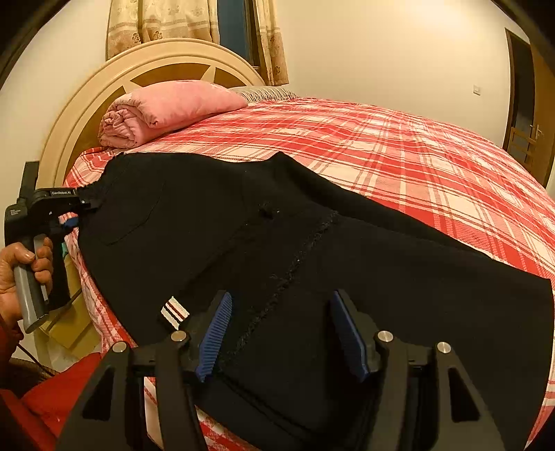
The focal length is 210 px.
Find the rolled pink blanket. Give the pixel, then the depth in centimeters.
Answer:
[163,111], 49.7 centimeters

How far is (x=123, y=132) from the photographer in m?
0.503

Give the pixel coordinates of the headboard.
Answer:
(80, 118)

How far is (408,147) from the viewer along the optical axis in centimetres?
36.0

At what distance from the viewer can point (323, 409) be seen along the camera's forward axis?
0.072 m

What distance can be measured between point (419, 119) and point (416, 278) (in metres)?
1.151

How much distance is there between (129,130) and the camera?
50.0cm

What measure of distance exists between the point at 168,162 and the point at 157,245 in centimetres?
14.0

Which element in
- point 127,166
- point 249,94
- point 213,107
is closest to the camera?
point 127,166

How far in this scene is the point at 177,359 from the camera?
59mm

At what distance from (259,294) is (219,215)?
84 mm

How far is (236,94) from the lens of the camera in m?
0.801

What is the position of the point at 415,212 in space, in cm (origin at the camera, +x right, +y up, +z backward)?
(13.5, 2.6, -18.0)

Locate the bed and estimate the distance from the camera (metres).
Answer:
[399, 156], 0.318 metres

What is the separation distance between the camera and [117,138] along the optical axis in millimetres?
538

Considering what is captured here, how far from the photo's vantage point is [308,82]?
1.492m

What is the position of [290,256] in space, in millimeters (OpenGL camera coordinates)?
(7, -12, -139)

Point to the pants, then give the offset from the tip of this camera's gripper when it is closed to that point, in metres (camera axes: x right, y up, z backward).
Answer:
[295,243], offset (0.010, 0.033, -0.017)

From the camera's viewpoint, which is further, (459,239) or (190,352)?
(459,239)

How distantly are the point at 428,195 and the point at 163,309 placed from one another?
11.17 inches

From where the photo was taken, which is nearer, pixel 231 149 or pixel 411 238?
pixel 411 238
